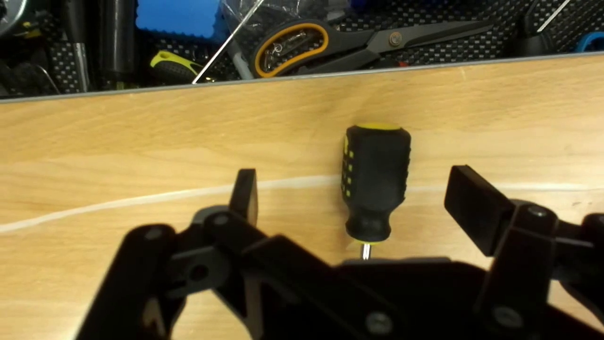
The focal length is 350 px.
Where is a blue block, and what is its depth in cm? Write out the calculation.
Pixel: (189, 18)
Edges: (136, 21), (224, 21)
Span in pixels = 224 - 136 = 88 px
Actual span ~ 6.7 cm
Distance from the camera = focal length * actual span / span in pixels = 350 * 6.7 / 88 = 26.6 cm
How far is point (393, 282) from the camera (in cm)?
8.3
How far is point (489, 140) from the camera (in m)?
0.197
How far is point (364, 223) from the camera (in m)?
0.184
